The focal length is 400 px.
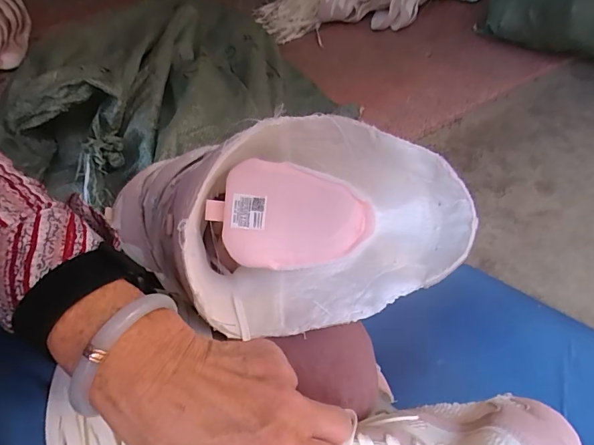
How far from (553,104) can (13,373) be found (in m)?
1.182

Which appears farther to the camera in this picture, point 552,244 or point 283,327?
point 552,244

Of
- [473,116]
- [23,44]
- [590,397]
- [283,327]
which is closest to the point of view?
[283,327]

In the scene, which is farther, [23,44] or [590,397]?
[23,44]

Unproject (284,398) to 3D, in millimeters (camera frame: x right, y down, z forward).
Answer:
(-6, 87, 199)

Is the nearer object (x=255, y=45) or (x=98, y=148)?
(x=98, y=148)

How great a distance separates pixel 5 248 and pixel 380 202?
237mm

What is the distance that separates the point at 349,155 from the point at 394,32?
1100 mm

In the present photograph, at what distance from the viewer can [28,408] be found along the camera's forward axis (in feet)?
0.785

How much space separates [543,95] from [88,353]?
117.0cm

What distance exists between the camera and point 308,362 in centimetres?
28.2

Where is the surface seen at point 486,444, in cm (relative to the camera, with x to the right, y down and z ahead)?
(10.9, 12.8, 23.2)

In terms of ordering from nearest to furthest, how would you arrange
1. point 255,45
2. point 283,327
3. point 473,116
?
point 283,327 < point 255,45 < point 473,116

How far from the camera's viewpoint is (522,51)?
3.394 feet

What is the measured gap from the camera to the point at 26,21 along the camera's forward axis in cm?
119.4

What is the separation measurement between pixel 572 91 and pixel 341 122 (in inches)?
40.28

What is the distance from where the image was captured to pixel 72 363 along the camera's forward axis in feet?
0.616

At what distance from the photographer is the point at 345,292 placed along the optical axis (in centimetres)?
29.3

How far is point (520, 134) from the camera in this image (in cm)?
93.3

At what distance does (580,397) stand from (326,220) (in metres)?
0.548

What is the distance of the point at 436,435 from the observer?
258 mm

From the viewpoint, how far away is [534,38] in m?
1.007

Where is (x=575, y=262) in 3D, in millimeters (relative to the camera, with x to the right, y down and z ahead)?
(509, 73, 737)
